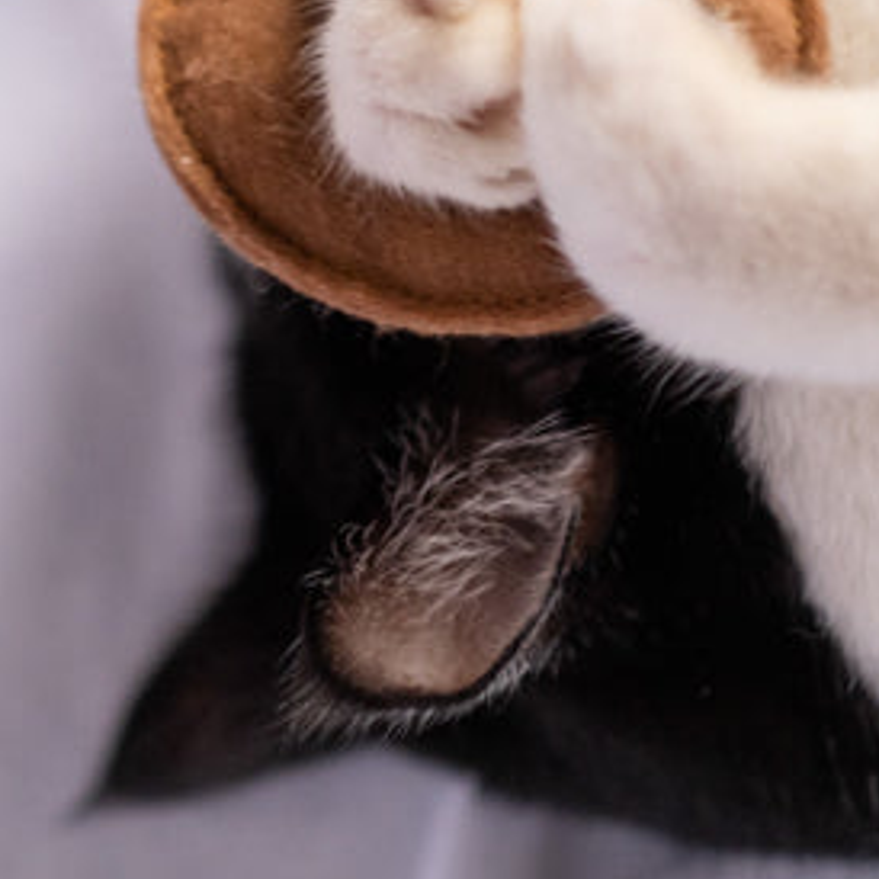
Q1. Of the brown plush toy and point column 49, row 633, which is a longer way from the camera? Answer in JSON.
A1. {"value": "point column 49, row 633"}

Q2. Distance between point column 49, row 633 and the brown plush toy at pixel column 277, row 110 please
(in inches) Answer in JSON.
A2. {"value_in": 5.6}

Q3. What's the distance to point column 649, row 431 from the camera position in inches? Answer in JSON.
A3. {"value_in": 11.4}

Q4. How far from the camera would you say point column 546, row 502 is in inches? Answer in JSON.
A4. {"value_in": 11.1}

Q5. Distance, point column 466, row 370 to point column 546, row 502 in inches? Answer in JSON.
A5. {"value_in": 0.8}

Q6. From the camera, how far is point column 466, row 370 in inches? Answer in JSON.
A6. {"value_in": 11.5}

